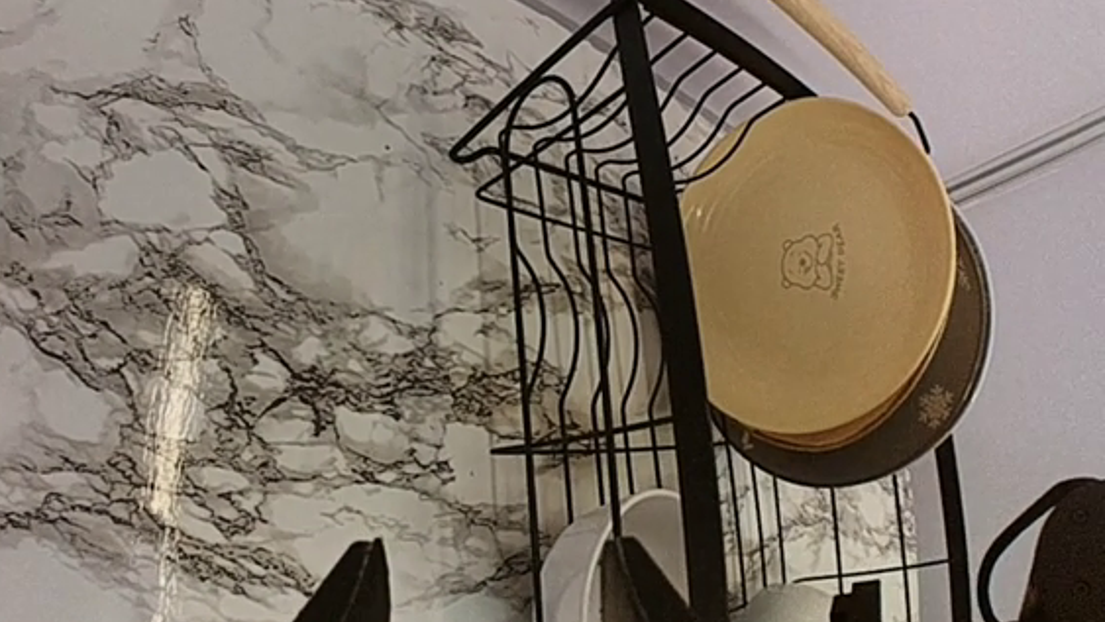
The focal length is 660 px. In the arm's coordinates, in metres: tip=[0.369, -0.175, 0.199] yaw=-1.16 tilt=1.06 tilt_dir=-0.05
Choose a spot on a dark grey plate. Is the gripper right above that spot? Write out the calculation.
Dark grey plate: at (954, 381)
Spot straight below the gripper: (199, 538)
Offset right in the picture ≈ 0.344 m
Offset up in the picture ≈ 0.065 m
Picture right, in the arm's axes = (cos(yaw), sin(yaw)) = (cos(-1.16), sin(-1.16)) = (0.399, -0.917)
Picture up, in the arm's axes = (-sin(yaw), cos(yaw)) = (0.917, 0.399)
Move = offset right × picture right + offset up × picture up = 0.344 × (0.399, -0.917) + 0.065 × (0.917, 0.399) = (0.197, -0.290) m
New position = tip + move = (0.369, -0.175) + (0.197, -0.290) = (0.566, -0.465) m
Length of the move = √(0.197² + (-0.290)²) = 0.351 m
Lined up (within 0.02 m)? 0.351 ≥ 0.02, so no
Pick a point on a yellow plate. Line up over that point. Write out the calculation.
Yellow plate: at (821, 271)
Spot straight below the gripper: (199, 538)
Offset right in the picture ≈ 0.289 m
Offset up in the picture ≈ 0.142 m
Picture right, in the arm's axes = (cos(yaw), sin(yaw)) = (cos(-1.16), sin(-1.16)) = (0.399, -0.917)
Picture up, in the arm's axes = (-sin(yaw), cos(yaw)) = (0.917, 0.399)
Move = offset right × picture right + offset up × picture up = 0.289 × (0.399, -0.917) + 0.142 × (0.917, 0.399) = (0.246, -0.208) m
New position = tip + move = (0.369, -0.175) + (0.246, -0.208) = (0.615, -0.383) m
Length of the move = √(0.246² + (-0.208)²) = 0.322 m
Lined up already (within 0.02 m)? 0.322 ≥ 0.02, so no
